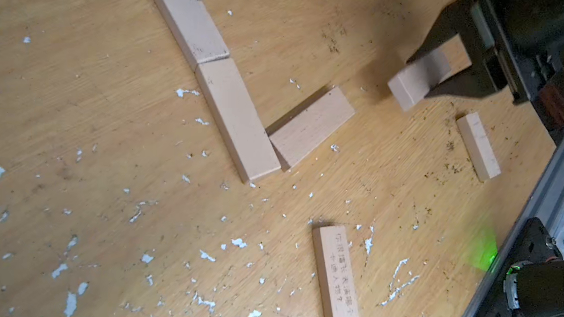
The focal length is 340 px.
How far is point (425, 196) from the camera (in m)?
0.359
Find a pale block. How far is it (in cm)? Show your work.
Pixel: (219, 79)
Endpoints: (212, 62), (262, 176)
Size in the image = √((262 − 212)² + (176 − 62)²) = 124 px
True size ≈ 8.9 cm
Depth = focal length × true size ÷ size in the image = 340 × 8.9 ÷ 124 = 24.4 cm
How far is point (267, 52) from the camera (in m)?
0.299
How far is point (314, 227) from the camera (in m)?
0.286
